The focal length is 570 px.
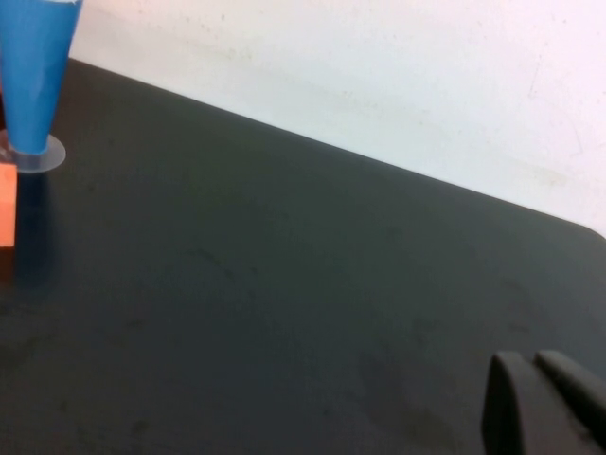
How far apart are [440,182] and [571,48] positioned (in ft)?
0.580

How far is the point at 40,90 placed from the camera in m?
0.379

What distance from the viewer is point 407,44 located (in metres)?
0.536

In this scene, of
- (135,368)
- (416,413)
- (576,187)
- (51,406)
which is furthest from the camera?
(576,187)

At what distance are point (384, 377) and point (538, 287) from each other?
0.236m

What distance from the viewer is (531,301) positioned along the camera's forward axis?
52.2 cm

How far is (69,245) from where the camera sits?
0.368 m

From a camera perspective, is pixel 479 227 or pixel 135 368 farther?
pixel 479 227

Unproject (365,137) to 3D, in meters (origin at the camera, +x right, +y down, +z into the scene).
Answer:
(0.067, -0.107, 0.602)

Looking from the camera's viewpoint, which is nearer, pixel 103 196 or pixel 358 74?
pixel 103 196

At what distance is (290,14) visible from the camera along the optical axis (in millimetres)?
516

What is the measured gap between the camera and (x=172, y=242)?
15.91 inches

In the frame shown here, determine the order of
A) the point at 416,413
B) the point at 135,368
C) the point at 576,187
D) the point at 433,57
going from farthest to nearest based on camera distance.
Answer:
1. the point at 576,187
2. the point at 433,57
3. the point at 416,413
4. the point at 135,368

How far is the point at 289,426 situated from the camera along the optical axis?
33.0cm

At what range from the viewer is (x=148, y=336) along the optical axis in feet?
1.111

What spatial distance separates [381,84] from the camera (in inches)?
22.14

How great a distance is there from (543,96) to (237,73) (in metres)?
0.302

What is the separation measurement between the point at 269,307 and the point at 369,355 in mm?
77

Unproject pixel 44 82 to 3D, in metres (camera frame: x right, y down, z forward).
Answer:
(-0.167, -0.102, 0.377)

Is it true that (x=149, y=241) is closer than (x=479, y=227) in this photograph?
Yes

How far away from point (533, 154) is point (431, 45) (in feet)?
0.576

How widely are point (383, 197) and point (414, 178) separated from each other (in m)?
0.070

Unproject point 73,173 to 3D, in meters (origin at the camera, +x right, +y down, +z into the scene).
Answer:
(-0.165, -0.048, 0.419)
